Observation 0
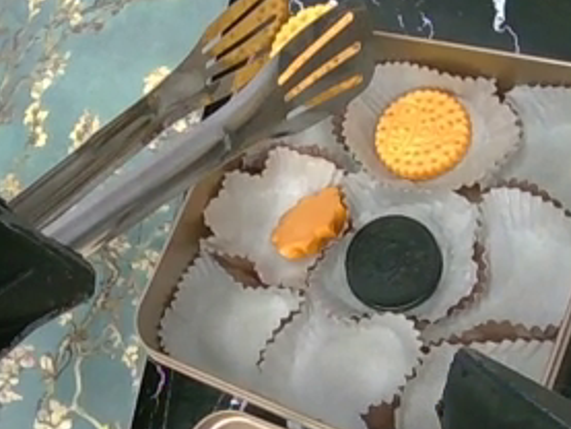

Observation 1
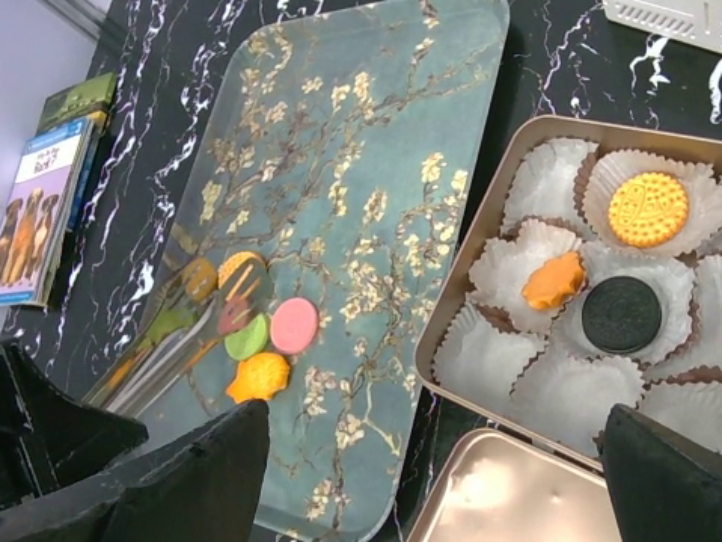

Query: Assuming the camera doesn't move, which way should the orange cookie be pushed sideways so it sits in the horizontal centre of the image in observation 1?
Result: Left.
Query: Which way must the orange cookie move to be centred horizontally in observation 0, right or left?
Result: Left.
